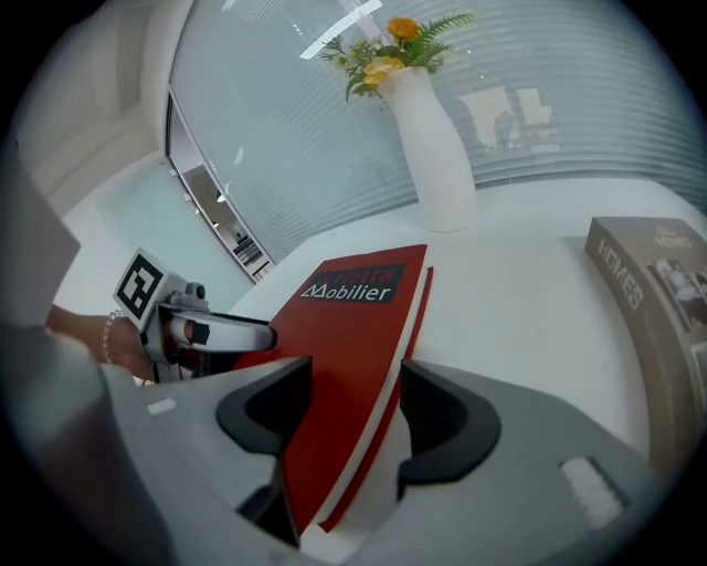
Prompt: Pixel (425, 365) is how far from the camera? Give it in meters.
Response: About 0.091m.

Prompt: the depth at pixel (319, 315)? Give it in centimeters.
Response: About 15.6cm.

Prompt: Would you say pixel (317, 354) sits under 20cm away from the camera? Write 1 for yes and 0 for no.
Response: 1

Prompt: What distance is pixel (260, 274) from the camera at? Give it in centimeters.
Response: About 201.5cm.

